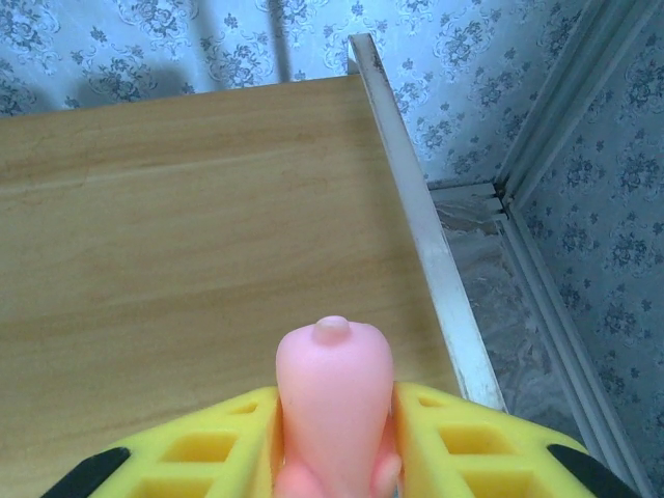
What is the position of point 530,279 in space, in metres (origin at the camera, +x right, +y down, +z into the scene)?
(0.269, 0.041, 0.549)

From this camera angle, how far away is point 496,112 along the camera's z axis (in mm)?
517

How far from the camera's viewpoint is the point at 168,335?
0.157 m

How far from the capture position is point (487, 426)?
0.232 feet

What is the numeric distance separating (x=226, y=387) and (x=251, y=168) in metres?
0.104

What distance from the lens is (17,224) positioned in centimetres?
18.2

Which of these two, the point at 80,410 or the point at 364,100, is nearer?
the point at 80,410

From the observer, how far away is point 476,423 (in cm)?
7.1

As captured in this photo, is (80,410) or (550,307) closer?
(80,410)

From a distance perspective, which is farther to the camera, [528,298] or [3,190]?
[528,298]

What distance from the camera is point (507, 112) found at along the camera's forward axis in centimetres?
52.1

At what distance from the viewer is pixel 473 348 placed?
0.130 metres

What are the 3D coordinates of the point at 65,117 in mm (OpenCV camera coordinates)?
(-144, -71, 216)

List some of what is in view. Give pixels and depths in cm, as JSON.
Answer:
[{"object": "pink pig", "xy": [334, 363], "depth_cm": 8.0}]

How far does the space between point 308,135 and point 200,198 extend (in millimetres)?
64

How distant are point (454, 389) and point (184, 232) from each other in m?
0.129

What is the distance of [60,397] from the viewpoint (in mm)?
145

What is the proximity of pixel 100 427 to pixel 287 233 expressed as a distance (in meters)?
0.101
